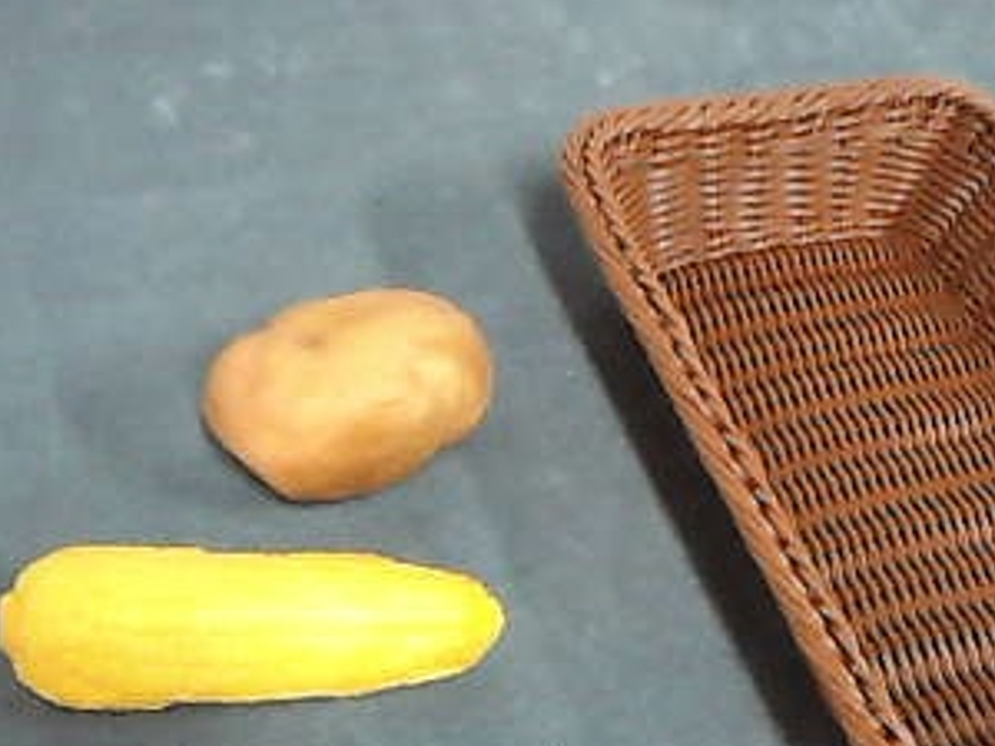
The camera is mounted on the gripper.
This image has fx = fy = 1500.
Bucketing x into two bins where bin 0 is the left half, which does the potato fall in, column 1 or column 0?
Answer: Column 0
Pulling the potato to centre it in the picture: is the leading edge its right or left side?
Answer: Right
